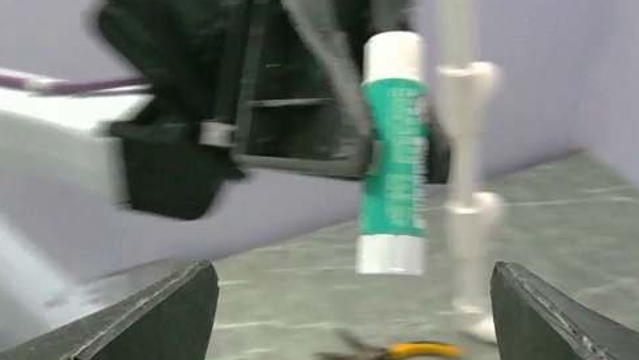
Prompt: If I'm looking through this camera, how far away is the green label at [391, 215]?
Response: The image puts the green label at [391, 215] at a depth of 168 millimetres.

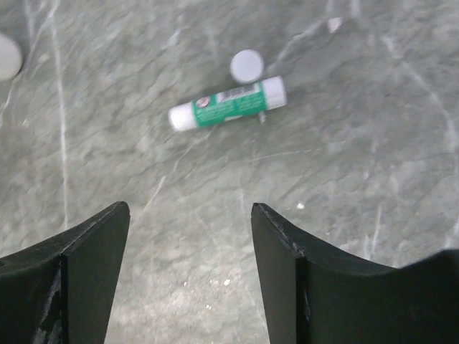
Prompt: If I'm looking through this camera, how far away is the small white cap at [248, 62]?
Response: The image puts the small white cap at [248, 62] at a depth of 196 millimetres.

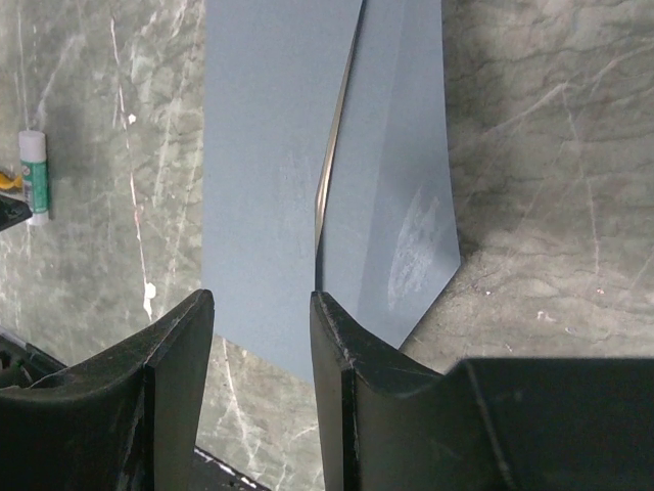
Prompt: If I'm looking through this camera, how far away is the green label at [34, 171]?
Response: The image puts the green label at [34, 171] at a depth of 377 millimetres.

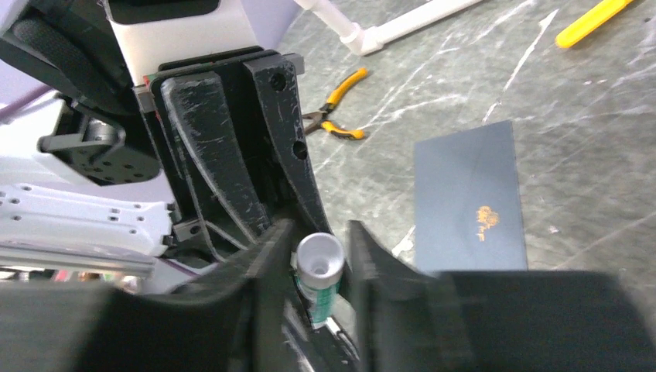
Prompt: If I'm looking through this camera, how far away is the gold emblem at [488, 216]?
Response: The image puts the gold emblem at [488, 216] at a depth of 338 millimetres.

